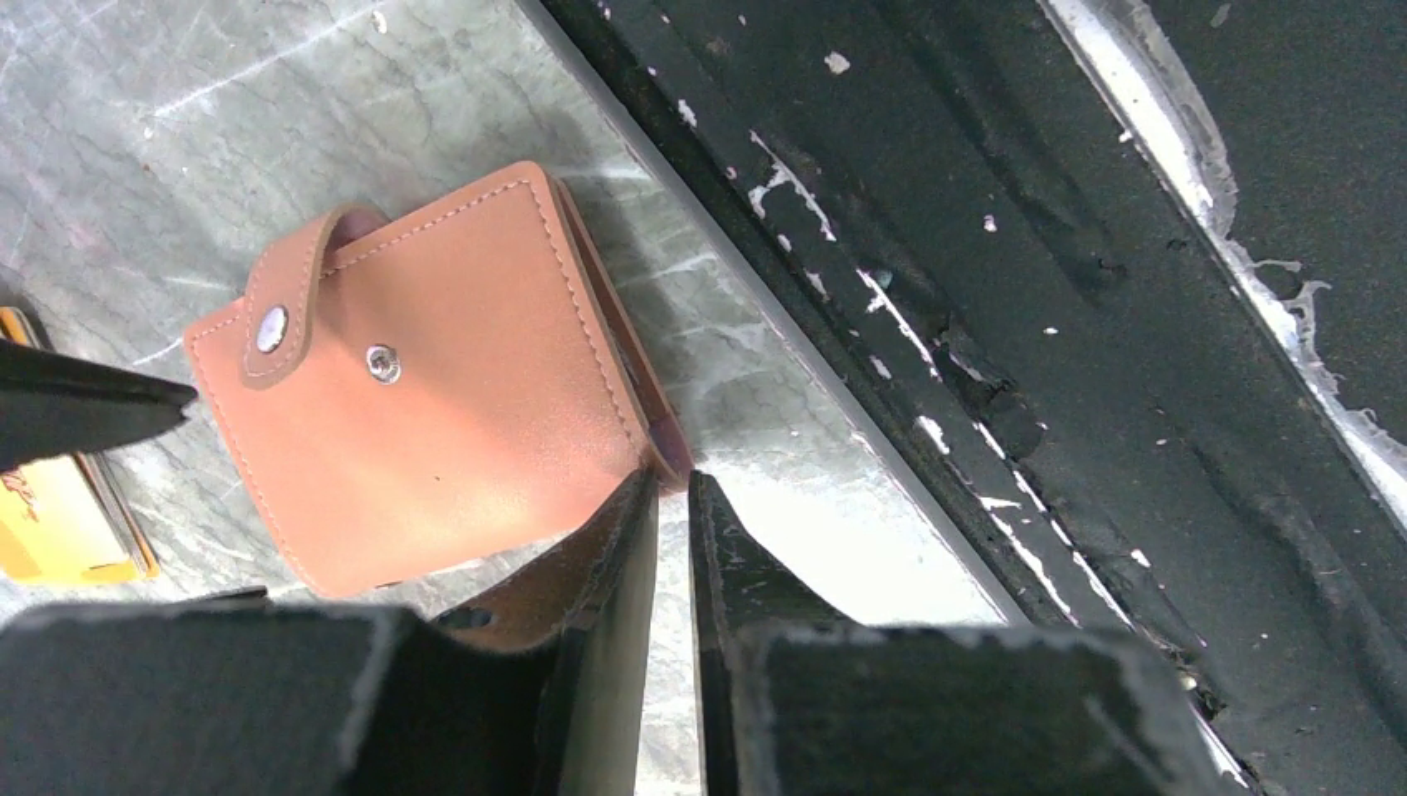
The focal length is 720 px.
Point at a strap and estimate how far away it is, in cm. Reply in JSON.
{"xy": [281, 291], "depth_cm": 14.7}
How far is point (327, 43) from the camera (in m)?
0.154
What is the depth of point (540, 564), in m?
0.093
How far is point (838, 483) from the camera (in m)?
0.160
